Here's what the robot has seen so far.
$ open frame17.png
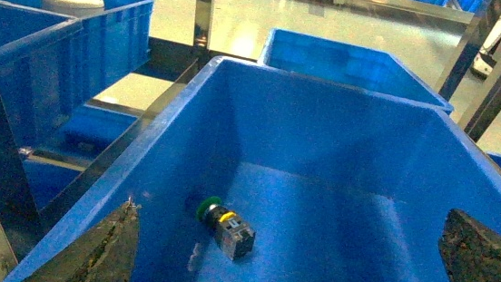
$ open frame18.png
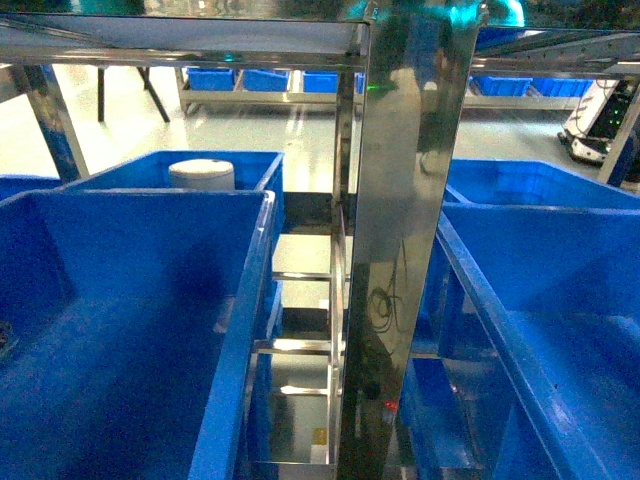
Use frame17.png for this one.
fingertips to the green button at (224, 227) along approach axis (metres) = 0.235
